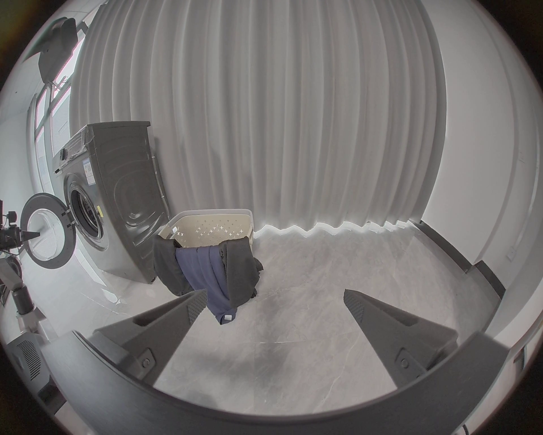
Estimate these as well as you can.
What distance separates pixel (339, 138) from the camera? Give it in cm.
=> 83.6
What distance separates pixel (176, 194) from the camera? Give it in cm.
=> 95.9
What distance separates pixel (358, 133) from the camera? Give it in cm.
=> 76.5
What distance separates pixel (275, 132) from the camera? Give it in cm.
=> 81.6
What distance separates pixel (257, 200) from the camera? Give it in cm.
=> 97.0
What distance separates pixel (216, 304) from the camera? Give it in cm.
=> 53.7
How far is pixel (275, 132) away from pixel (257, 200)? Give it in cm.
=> 44.5
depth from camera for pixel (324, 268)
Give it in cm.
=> 80.9
